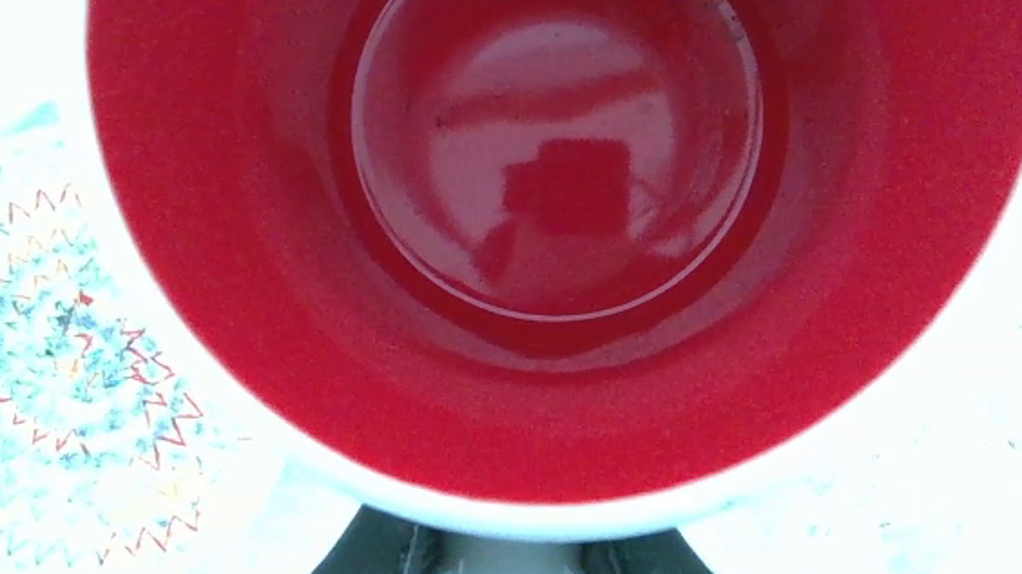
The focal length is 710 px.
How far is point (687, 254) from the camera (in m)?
0.114
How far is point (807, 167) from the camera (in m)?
0.097
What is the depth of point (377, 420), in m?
0.065
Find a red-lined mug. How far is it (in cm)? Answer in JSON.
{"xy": [566, 111], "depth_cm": 12.3}
